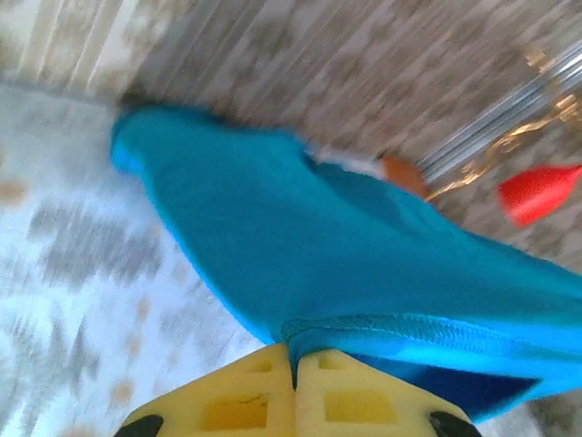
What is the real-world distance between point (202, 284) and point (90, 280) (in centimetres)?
12.0

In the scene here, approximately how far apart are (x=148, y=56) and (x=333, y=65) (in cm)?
25.6

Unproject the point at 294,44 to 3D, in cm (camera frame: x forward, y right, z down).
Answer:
(55.0, 0.5, -22.7)

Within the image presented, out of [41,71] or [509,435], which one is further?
[509,435]

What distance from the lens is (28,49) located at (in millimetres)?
439

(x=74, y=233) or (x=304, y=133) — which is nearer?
(x=74, y=233)

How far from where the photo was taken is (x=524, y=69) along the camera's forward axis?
769mm

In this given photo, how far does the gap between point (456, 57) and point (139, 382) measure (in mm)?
642

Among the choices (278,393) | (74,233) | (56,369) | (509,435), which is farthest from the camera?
(509,435)

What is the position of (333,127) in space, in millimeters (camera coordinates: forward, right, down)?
(746, 74, -159)

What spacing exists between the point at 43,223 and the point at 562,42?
83.9cm

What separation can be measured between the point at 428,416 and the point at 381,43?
0.61m

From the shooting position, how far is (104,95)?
523 millimetres

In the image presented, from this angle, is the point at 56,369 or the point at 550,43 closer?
the point at 56,369

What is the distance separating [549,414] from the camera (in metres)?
0.79

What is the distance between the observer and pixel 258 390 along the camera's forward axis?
73 mm

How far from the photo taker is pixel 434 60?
0.67 m

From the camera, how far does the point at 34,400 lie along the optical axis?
1.081 feet

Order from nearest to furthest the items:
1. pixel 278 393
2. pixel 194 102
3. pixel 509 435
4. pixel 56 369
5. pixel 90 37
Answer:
pixel 278 393
pixel 56 369
pixel 90 37
pixel 194 102
pixel 509 435

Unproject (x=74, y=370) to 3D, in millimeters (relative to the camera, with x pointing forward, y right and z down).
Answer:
(357, -182, 128)

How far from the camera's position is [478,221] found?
91.2 cm

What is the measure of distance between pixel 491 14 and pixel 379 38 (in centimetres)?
17.9

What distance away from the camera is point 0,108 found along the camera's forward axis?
1.409ft
